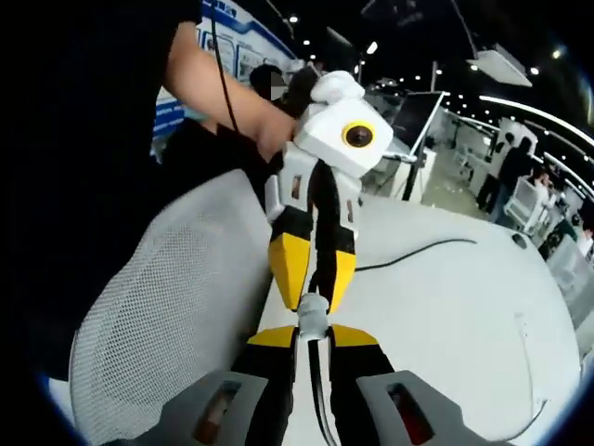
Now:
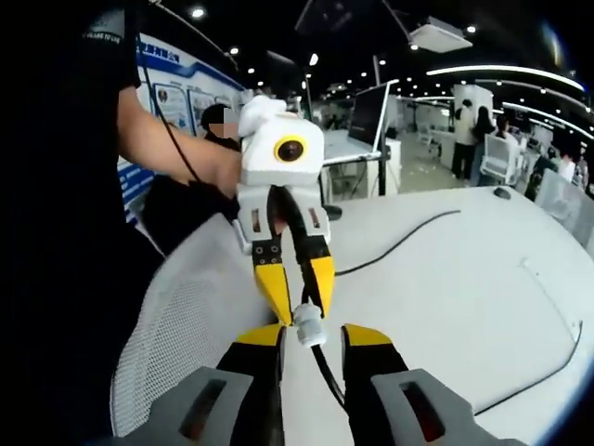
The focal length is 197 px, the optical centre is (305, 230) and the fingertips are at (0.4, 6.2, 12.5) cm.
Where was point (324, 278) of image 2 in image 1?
[343, 274]
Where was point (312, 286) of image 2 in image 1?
[323, 277]
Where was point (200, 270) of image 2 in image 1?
[204, 221]
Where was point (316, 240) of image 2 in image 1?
[347, 233]
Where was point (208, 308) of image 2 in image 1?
[202, 261]
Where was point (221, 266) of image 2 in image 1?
[226, 223]
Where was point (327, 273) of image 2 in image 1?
[347, 270]
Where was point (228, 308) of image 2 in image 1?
[223, 267]
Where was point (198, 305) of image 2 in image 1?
[193, 256]
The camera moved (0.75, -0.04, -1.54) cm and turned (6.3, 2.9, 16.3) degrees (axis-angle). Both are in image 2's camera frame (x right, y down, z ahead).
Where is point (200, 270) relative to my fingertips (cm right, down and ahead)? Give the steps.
Match in image 1: (204, 221)
Lens distortion: too large to triangulate
Depth ≈ 25.5 cm
Right of the camera ≈ -15.5 cm
Down from the camera ≈ 5.9 cm
From the fingertips = (right, down, depth) - fingertips = (-15.5, 5.9, 25.5) - (0.4, 6.2, 12.5) = (-15.9, -0.3, 13.0) cm
If I closed now, would that point be between the fingertips? no
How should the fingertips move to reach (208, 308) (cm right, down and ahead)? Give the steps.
Match in image 1: (202, 261)
Lens distortion: too large to triangulate
Depth ≈ 23.6 cm
Right of the camera ≈ -13.6 cm
Down from the camera ≈ 10.8 cm
From the fingertips = (right, down, depth) - fingertips = (-13.6, 10.8, 23.6) - (0.4, 6.2, 12.5) = (-14.0, 4.6, 11.1) cm
If I closed now, would that point be between the fingertips? no
